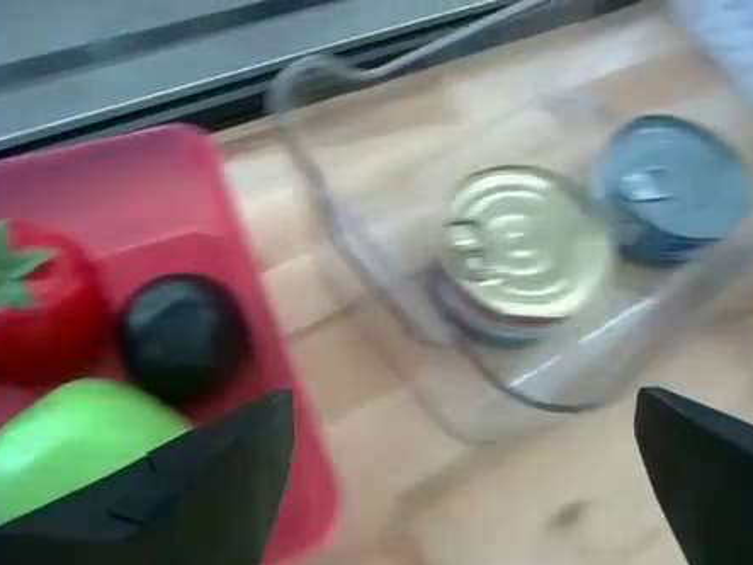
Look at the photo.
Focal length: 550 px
From the camera's view, which way should the gripper move to get away from the green apple at pixel (96, 424): right or left? Answer in JSON. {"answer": "right"}
Moving at the same steady speed straight from the camera, which could the gripper reach first, the round metal can at pixel (673, 179) or the green apple at pixel (96, 424)? Answer in JSON. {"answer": "the green apple"}
Comparing closeness to the camera, which of these claims is a mistake: the round metal can at pixel (673, 179) is nearer or the green apple at pixel (96, 424) is nearer? Answer in JSON. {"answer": "the round metal can is nearer"}
As the camera sees it, on which side, left or right, is the green apple at pixel (96, 424) free to be touched without a sideways swipe also catching the round metal can at pixel (673, 179)? Answer in JSON. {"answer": "left"}
Fill the blank with right or left so the sentence is incorrect for the camera view: 'The gripper is not to the ___ of the round metal can at pixel (673, 179).'
Answer in JSON. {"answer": "left"}
